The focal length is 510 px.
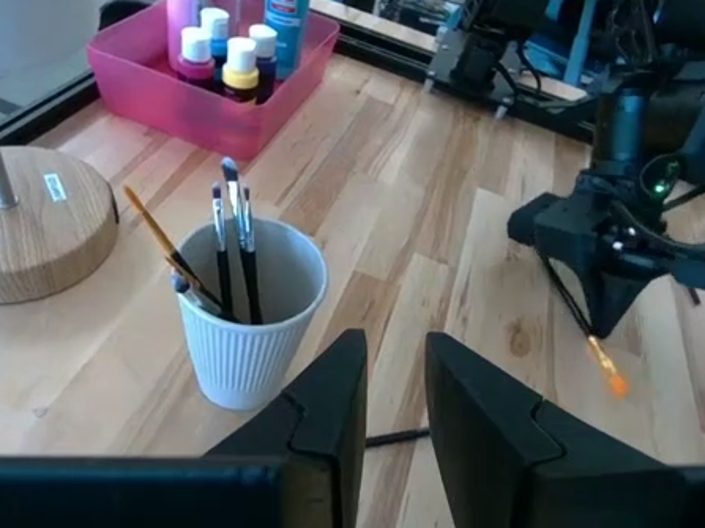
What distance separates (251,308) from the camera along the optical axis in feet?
1.016

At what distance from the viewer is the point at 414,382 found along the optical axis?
377 mm

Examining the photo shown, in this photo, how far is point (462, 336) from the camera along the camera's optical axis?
419 millimetres

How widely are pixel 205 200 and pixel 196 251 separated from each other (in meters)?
0.193

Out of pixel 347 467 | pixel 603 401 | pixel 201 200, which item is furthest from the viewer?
pixel 201 200

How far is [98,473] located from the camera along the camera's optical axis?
0.035 m

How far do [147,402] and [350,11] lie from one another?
2.399 feet

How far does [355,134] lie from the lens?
597 millimetres

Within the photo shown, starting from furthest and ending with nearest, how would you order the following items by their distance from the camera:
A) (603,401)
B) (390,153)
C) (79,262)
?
(390,153)
(603,401)
(79,262)

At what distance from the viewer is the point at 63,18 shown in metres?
0.259

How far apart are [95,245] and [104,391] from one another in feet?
0.368

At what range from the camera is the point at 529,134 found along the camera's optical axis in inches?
27.40

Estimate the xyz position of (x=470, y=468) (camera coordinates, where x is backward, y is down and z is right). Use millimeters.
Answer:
(-75, 31, 18)

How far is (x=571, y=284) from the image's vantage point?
49.5 cm

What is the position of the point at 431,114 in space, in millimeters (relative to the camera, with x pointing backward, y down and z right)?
(-675, -197, 103)

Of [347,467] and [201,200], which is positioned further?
[201,200]

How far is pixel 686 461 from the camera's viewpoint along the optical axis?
1.252ft

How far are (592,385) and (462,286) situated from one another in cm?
13.3

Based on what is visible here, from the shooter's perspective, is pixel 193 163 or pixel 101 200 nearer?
pixel 101 200

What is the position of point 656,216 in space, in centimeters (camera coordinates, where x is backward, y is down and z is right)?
(-38.5, -3.6, 23.0)

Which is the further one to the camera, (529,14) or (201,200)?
(529,14)

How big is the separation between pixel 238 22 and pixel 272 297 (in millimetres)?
470

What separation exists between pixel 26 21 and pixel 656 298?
1.817 ft
